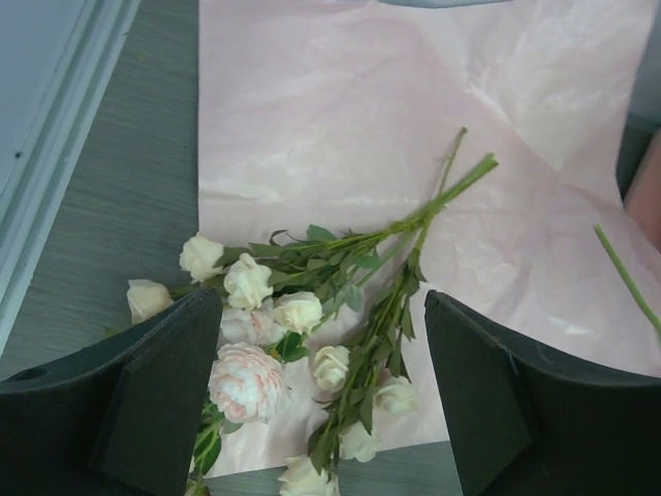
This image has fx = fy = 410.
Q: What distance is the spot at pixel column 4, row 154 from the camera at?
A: 401 mm, roughly.
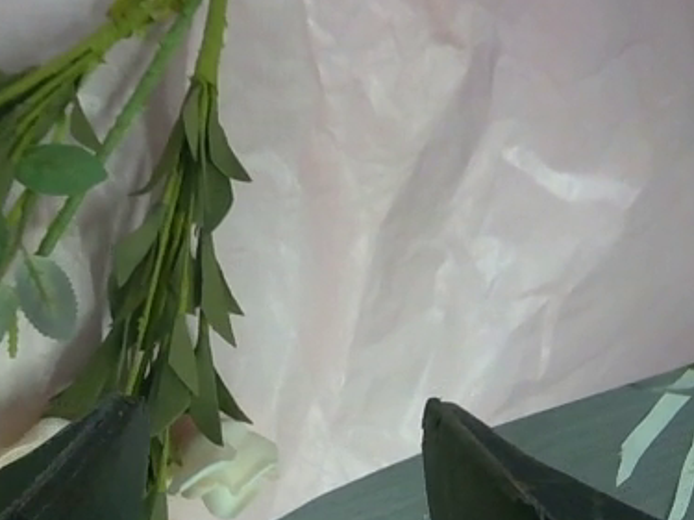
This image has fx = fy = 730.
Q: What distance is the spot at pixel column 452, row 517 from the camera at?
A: 119 mm, roughly.
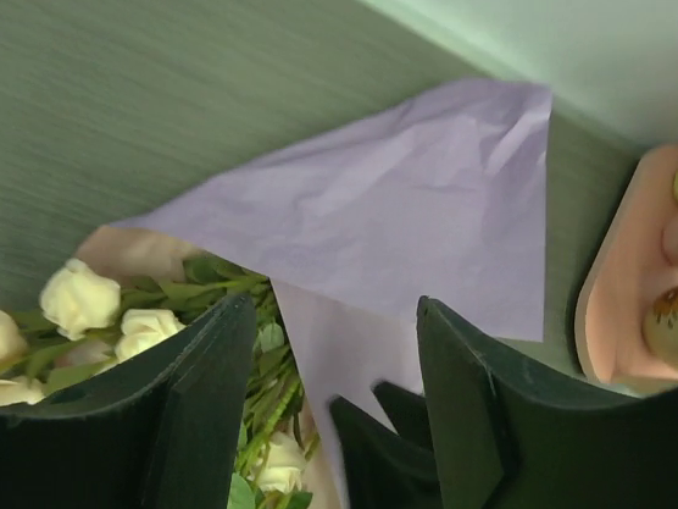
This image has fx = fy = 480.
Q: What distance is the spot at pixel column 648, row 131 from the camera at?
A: 652 mm, roughly.
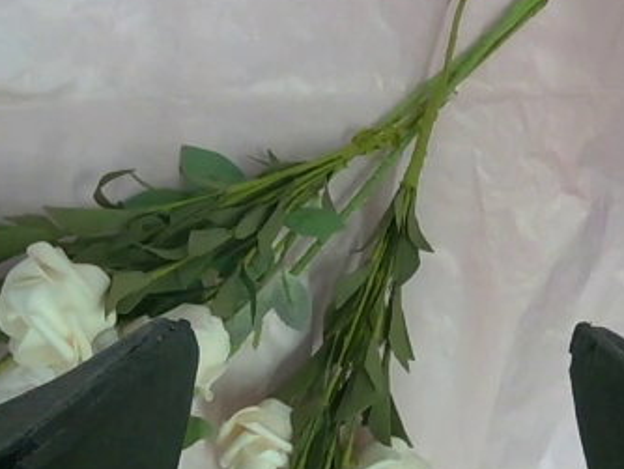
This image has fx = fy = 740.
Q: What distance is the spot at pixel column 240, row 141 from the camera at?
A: 395 mm, roughly.
